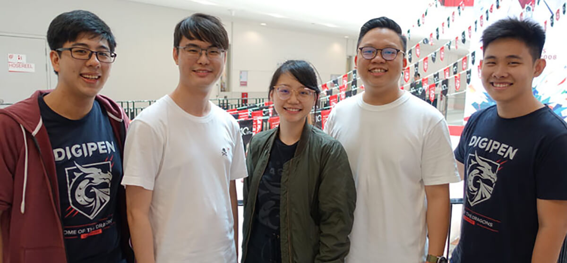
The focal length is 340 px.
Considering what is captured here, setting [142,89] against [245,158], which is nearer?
[245,158]

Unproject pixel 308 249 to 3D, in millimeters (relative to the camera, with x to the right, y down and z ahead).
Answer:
(95, 451, 1297)

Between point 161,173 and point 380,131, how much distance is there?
34.3 inches

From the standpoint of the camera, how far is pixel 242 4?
7.90 metres

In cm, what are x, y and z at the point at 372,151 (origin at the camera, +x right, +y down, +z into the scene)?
(37, 8, 140)

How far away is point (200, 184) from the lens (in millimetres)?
1255

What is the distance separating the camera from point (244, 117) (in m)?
5.39

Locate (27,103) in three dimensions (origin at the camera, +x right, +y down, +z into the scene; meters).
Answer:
(-0.88, -0.10, 1.17)

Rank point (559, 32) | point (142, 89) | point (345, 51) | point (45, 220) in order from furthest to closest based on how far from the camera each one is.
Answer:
point (345, 51) > point (142, 89) > point (559, 32) > point (45, 220)

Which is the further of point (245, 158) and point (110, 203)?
point (245, 158)

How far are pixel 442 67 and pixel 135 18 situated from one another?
14263 millimetres

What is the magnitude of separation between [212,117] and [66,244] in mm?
678

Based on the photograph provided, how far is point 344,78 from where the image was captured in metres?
9.45

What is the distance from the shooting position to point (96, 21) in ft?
4.15

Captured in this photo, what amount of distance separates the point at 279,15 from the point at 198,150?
8.41 m

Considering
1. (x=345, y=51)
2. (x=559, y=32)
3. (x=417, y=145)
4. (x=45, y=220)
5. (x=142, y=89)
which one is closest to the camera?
(x=45, y=220)

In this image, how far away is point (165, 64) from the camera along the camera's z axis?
874 cm

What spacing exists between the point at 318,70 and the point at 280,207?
451 inches

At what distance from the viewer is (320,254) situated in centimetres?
128

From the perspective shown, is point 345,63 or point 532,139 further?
point 345,63

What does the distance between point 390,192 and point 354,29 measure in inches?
422

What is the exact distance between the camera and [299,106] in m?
1.37

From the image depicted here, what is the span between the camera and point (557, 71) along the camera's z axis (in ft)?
15.8
